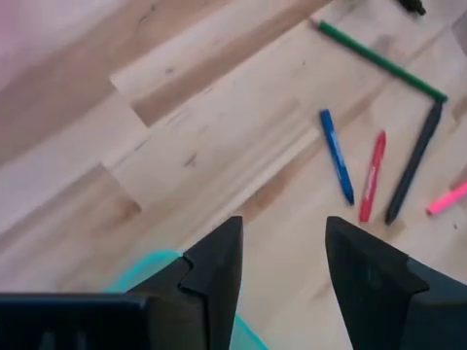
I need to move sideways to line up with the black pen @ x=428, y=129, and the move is 16.0 centimeters right.
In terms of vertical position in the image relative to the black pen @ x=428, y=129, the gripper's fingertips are further down.
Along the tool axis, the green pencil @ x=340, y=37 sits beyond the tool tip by 22.1 centimeters.
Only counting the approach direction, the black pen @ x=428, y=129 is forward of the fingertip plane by 22.1 centimeters.
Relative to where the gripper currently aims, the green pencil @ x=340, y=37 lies 6.2 centimeters right and 7.9 centimeters up.
